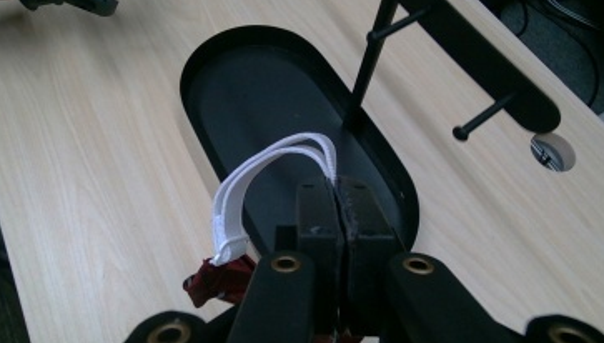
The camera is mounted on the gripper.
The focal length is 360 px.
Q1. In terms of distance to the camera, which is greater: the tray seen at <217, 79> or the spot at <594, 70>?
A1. The spot at <594, 70>

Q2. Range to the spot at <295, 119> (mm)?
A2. 385 millimeters

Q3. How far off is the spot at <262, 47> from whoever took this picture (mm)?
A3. 420 millimeters

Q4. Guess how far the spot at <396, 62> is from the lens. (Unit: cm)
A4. 43.4 centimeters

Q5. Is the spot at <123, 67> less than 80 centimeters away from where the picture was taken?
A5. Yes

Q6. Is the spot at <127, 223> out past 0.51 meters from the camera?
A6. No

